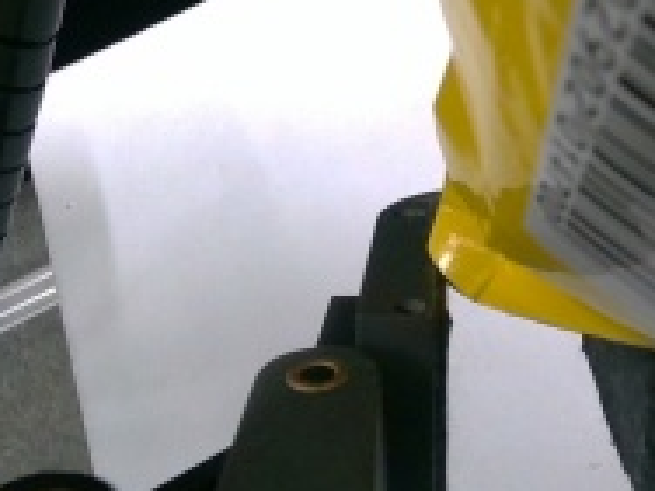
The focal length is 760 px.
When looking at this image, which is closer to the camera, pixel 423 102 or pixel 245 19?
pixel 423 102

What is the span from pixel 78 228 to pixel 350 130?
0.369 feet

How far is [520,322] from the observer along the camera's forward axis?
0.22 metres

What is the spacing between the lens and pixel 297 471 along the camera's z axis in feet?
0.21

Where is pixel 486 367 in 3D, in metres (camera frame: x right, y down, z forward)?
(0.047, 0.036, 0.219)

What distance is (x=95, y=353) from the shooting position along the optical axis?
27.3 cm

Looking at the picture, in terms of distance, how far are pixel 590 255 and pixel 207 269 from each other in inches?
8.91

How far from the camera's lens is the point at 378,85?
0.31 meters

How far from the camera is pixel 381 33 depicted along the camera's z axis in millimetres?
332

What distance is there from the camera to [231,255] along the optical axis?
0.28 metres

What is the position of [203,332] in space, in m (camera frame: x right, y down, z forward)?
(-0.039, 0.029, 0.263)

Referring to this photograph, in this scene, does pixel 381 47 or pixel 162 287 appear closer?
pixel 162 287

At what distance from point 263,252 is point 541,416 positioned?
4.62 inches

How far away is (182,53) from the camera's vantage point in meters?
0.37

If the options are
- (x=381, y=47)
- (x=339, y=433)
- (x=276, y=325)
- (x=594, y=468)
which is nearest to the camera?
(x=339, y=433)

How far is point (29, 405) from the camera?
113.2 cm

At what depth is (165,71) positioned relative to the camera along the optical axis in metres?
0.36

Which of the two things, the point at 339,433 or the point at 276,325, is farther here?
the point at 276,325

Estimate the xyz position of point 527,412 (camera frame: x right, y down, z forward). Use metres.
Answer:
(0.056, 0.047, 0.206)

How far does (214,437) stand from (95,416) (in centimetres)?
4.3

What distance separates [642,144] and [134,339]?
0.24 m

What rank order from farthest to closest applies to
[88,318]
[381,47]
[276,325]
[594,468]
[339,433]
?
1. [381,47]
2. [88,318]
3. [276,325]
4. [594,468]
5. [339,433]

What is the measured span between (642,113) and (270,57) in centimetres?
31.3
